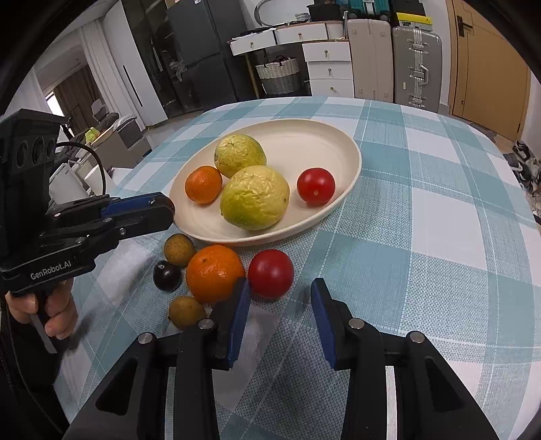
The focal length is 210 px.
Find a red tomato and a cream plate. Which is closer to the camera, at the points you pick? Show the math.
Red tomato: at (271, 272), depth ≈ 11.5 cm
Cream plate: at (296, 146), depth ≈ 23.2 cm
Compare the depths: 11.5 < 23.2
Answer: red tomato
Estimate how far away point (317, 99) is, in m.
0.36
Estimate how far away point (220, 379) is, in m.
0.10
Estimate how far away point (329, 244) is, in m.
0.15
